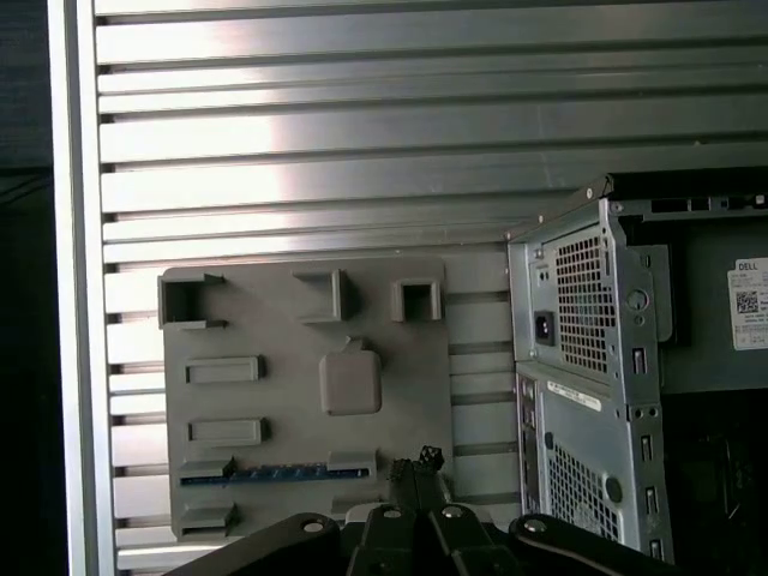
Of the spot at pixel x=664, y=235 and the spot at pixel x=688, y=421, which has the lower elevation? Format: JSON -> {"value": "spot at pixel x=688, y=421"}
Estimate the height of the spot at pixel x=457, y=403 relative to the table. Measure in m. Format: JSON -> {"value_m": 0.000}
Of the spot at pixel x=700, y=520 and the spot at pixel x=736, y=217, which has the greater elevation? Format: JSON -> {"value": "spot at pixel x=736, y=217"}
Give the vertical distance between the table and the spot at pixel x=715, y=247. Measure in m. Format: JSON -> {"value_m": 0.157}
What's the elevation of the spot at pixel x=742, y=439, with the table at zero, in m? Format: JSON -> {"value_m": 0.015}
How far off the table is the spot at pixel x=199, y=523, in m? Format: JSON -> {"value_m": 0.031}
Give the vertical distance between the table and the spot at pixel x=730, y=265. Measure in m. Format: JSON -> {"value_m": 0.157}
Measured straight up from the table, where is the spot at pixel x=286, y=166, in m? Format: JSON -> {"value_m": 0.000}
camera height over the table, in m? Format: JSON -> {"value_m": 0.375}
